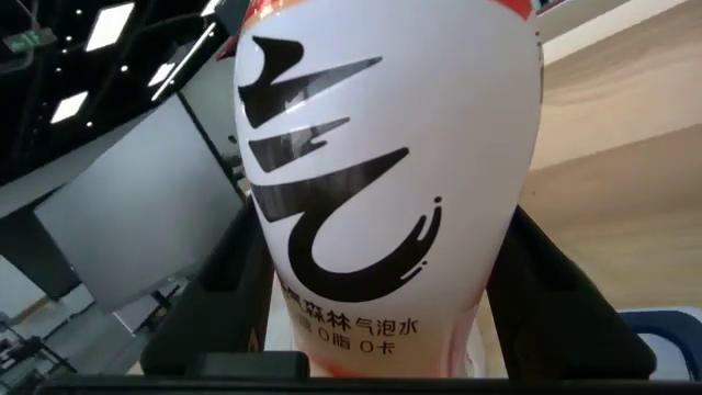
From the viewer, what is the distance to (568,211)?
389mm

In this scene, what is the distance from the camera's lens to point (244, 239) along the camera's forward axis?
9.7 cm

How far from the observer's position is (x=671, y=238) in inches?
11.55

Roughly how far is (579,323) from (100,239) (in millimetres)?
894

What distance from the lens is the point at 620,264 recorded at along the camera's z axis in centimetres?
30.4

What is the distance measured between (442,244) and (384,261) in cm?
1.2

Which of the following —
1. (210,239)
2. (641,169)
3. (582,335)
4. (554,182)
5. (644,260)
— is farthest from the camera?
(210,239)

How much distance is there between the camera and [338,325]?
0.087 meters

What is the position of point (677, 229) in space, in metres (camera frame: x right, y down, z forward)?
(0.267, 0.027, 0.296)

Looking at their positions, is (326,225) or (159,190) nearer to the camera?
(326,225)

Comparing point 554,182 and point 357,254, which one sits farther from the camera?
point 554,182

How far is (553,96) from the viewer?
0.410 meters

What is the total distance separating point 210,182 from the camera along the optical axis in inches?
25.31

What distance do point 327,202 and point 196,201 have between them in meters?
0.658

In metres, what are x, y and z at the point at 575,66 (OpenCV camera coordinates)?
(0.238, -0.138, 0.382)

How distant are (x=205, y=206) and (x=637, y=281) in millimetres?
623

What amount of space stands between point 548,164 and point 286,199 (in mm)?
470

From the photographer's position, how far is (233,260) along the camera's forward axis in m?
0.090

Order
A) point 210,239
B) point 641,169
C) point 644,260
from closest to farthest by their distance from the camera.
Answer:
point 644,260, point 641,169, point 210,239

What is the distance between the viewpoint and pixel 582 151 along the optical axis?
16.93 inches

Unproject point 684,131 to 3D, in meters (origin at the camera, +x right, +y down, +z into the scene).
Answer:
(0.344, -0.067, 0.372)

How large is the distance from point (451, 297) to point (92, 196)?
0.828m

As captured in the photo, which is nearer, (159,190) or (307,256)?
(307,256)
